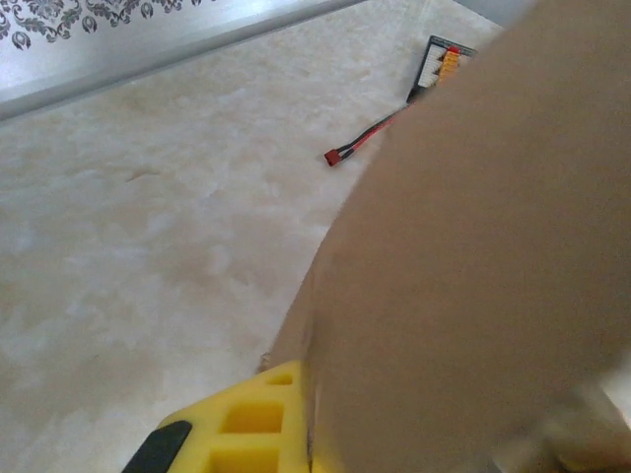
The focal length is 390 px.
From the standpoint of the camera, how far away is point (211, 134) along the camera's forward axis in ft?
1.19

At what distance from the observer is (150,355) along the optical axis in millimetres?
242

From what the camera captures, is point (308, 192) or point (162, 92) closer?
point (308, 192)

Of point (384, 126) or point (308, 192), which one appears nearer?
point (308, 192)

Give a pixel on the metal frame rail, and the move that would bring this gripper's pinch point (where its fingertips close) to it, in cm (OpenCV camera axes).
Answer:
[148, 49], offset (-17.5, -24.0, 32.3)

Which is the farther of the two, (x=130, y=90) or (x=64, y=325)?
(x=130, y=90)

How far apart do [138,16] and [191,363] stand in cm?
35.1

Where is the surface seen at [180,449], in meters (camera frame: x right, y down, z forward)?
(-0.019, 0.031, 0.057)

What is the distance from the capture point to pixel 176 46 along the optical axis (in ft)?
1.44

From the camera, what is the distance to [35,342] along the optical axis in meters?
0.23

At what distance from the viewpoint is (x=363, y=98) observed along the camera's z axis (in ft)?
1.42

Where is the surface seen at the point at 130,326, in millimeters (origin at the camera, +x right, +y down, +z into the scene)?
(-115, 56, 250)

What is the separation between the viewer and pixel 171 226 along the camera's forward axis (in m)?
0.30

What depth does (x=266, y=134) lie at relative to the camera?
0.37 m

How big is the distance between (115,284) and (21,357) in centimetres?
6.6

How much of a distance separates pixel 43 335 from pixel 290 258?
168mm

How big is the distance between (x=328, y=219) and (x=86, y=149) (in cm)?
21.5

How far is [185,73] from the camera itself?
410 millimetres
